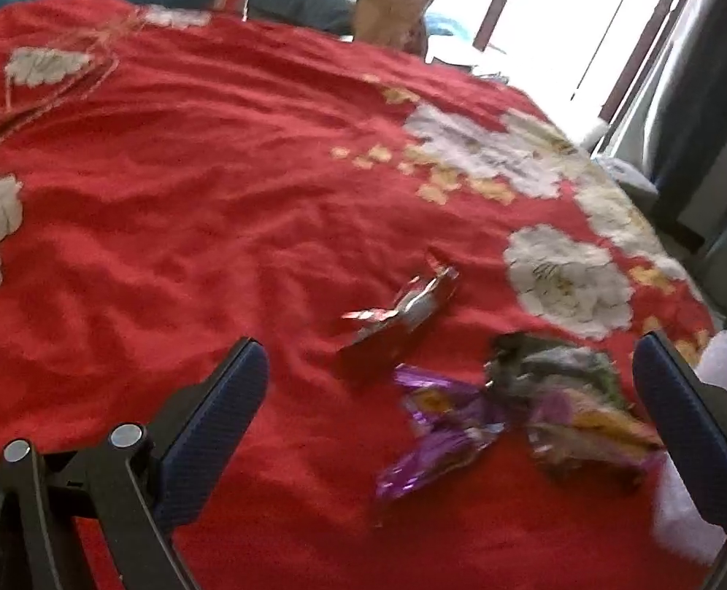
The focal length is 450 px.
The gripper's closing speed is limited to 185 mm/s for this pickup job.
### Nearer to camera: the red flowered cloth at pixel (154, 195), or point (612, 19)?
the red flowered cloth at pixel (154, 195)

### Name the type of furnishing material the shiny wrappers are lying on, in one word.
Cloth

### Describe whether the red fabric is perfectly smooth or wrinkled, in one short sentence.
The red fabric is wrinkled.

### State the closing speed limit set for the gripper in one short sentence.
The gripper's closing speed limit is 185 mm/s.

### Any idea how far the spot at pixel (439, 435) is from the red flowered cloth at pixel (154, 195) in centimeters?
20.1 cm

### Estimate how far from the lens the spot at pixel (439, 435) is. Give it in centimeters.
15.2 cm

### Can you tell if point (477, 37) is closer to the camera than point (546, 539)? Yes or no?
no

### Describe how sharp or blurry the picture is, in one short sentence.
The picture is somewhat blurry and grainy.

